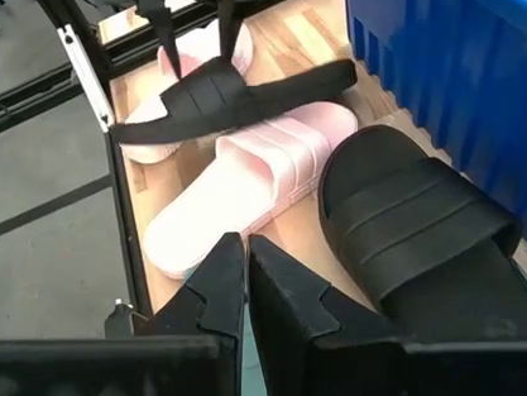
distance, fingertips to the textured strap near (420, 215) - 207 millimeters
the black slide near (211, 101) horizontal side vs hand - left
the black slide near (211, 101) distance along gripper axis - 295 millimeters
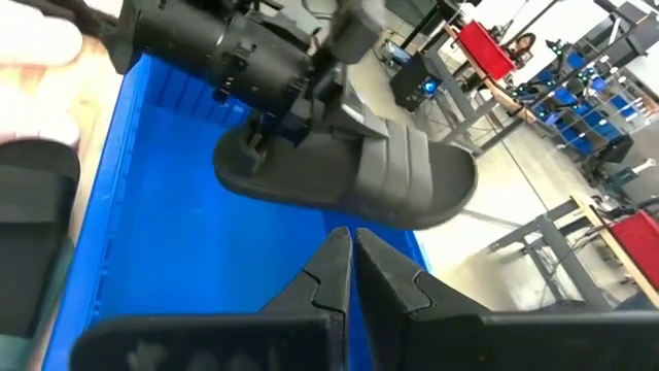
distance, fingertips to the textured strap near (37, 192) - 416 millimeters
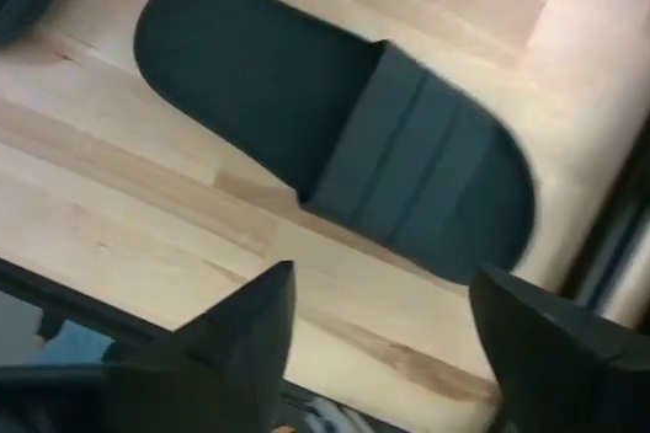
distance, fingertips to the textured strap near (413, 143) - 88 millimeters
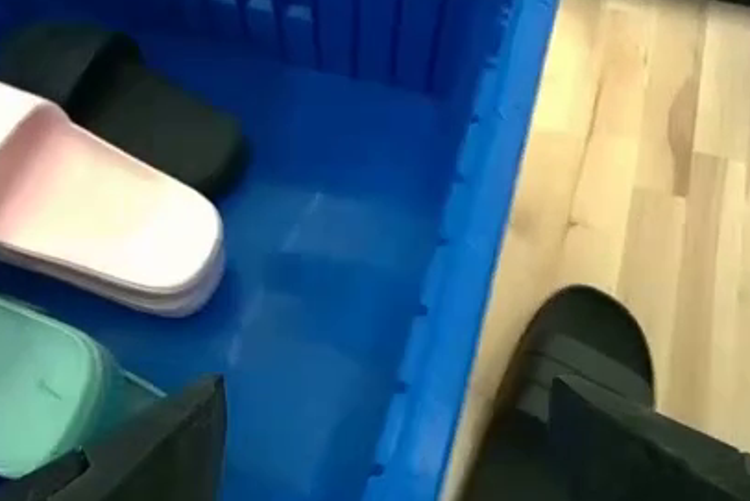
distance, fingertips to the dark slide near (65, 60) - 449 millimeters
